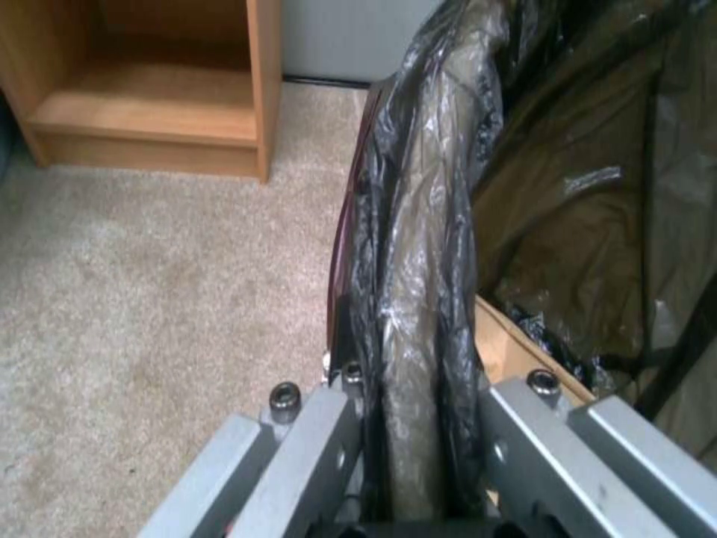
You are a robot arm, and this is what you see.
camera to the spot at pixel (141,50) distance pls
No need to be exact. Don't use digits.
Answer:
Seventy-six centimetres.
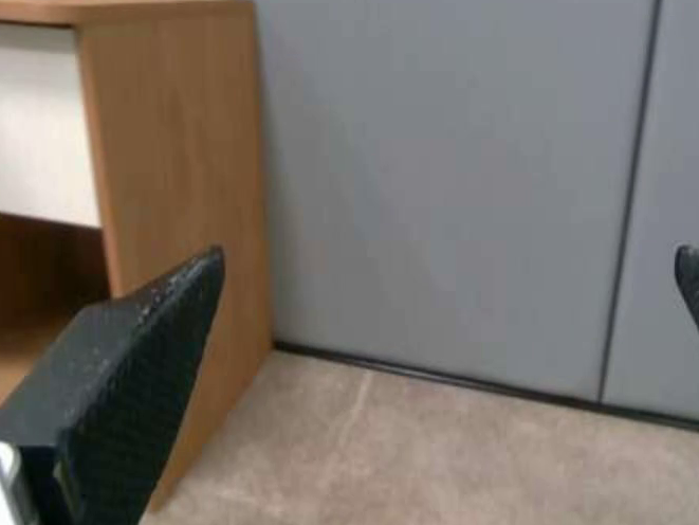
camera to the spot at pixel (43,263) distance pls
No need to be exact. Don't use digits.
Answer:
Ninety-four centimetres.
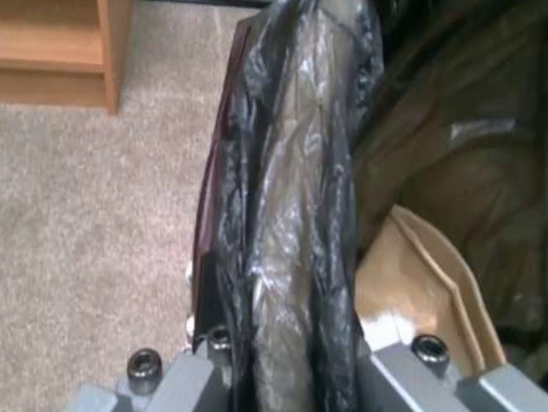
camera to the spot at pixel (41,52) distance pls
No need to be exact. Don't use digits.
Answer:
Fifty-nine centimetres.
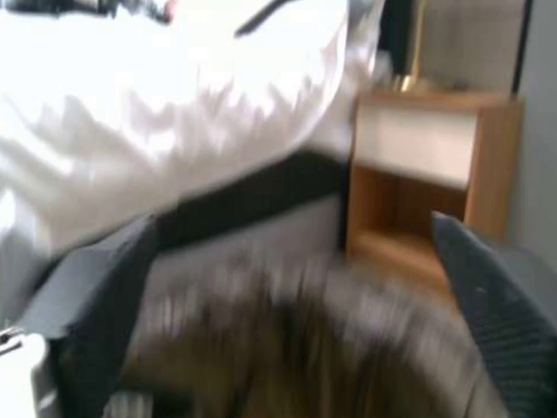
camera to the spot at pixel (505,94) distance pls
No need to be exact. Don't use digits.
Answer:
One hundred twenty-two centimetres.
